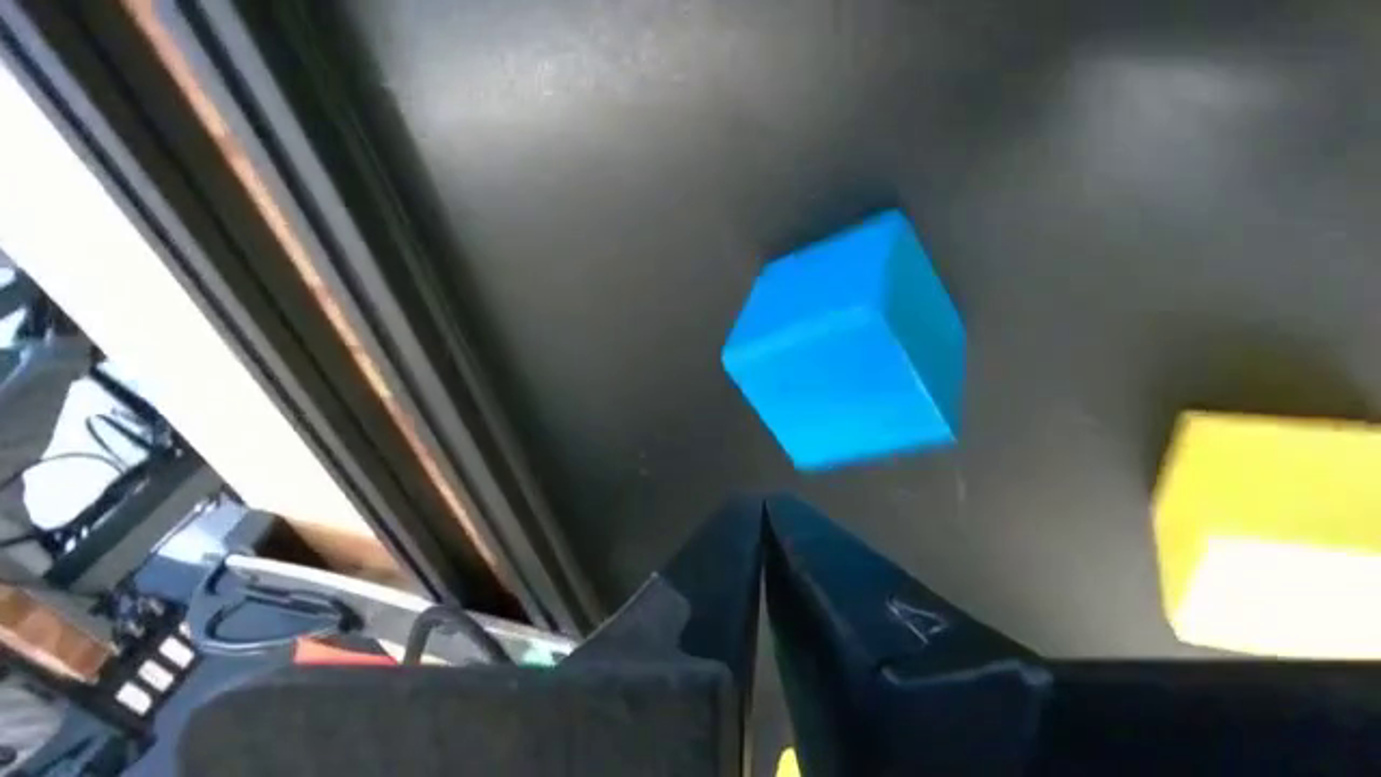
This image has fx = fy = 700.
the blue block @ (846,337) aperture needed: 40 mm
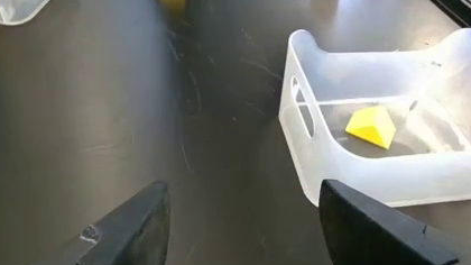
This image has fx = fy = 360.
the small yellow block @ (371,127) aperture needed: 42 mm
